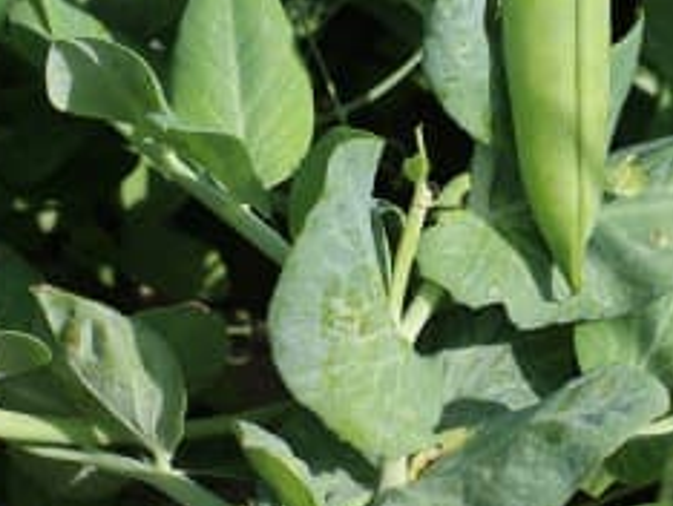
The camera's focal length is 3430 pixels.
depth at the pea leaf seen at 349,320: 44.5 cm.
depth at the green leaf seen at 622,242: 46.0 cm.
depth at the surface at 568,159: 45.2 cm.
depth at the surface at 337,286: 44.4 cm.
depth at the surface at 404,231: 45.8 cm.
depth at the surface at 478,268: 45.6 cm.
